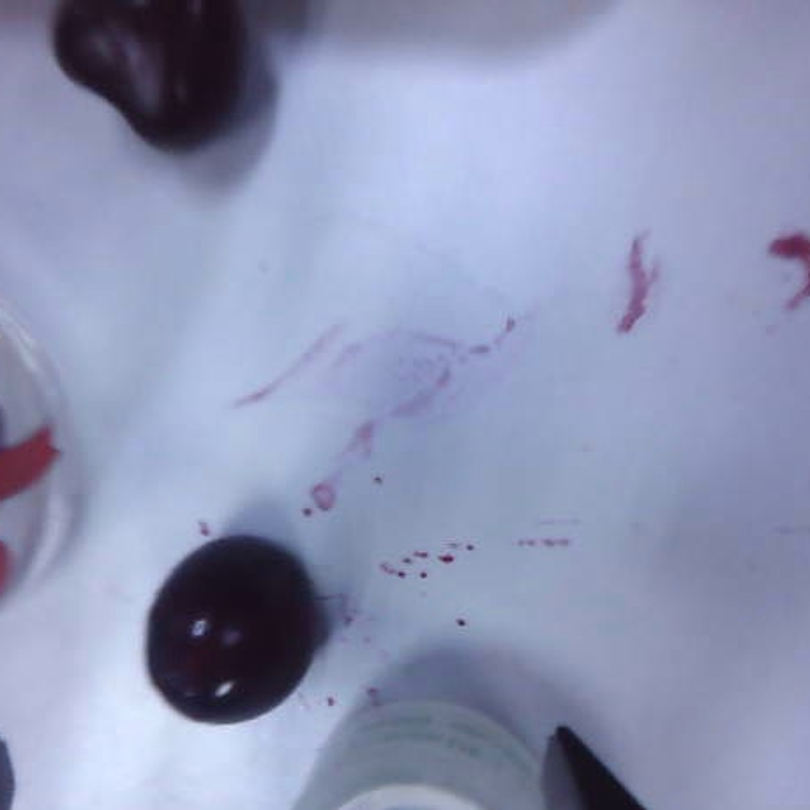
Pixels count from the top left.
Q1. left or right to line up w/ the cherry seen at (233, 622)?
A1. left

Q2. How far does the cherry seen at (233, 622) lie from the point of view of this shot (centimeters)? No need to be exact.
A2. about 12 centimeters

